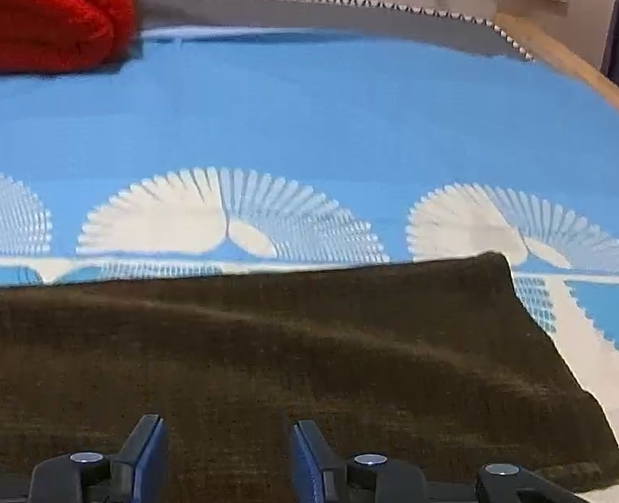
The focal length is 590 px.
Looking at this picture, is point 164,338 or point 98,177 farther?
point 98,177

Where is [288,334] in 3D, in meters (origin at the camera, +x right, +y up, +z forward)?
(-0.014, -0.057, 0.408)

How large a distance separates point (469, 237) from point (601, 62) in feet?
3.211

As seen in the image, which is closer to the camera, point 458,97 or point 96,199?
point 96,199

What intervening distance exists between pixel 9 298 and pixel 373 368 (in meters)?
0.262

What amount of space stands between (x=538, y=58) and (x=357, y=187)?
30.41 inches

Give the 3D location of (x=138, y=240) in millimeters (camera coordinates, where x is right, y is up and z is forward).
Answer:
(-153, 11, 521)

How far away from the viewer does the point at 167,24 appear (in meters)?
1.040

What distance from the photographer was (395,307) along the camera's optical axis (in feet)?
1.502

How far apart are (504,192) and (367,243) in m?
0.224

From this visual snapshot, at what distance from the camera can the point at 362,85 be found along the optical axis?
2.913 ft

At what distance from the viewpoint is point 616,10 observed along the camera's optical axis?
1.158 meters

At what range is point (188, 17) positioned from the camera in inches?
42.80

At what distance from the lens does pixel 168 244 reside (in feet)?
1.709

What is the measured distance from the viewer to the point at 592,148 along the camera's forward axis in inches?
32.52

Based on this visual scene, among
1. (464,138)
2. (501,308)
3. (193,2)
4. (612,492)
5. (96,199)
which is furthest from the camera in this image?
(193,2)

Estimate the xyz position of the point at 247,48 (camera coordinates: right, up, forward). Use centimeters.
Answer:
(-10.0, 35.0, 98.0)

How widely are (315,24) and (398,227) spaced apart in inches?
27.15

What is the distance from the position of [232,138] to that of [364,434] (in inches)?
17.39

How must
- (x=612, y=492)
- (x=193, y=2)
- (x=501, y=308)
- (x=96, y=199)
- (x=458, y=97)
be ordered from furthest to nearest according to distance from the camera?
(x=193, y=2) → (x=458, y=97) → (x=96, y=199) → (x=501, y=308) → (x=612, y=492)

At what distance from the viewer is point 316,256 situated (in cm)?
53.4

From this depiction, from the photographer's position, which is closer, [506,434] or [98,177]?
[506,434]

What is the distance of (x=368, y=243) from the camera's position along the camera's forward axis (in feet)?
1.837
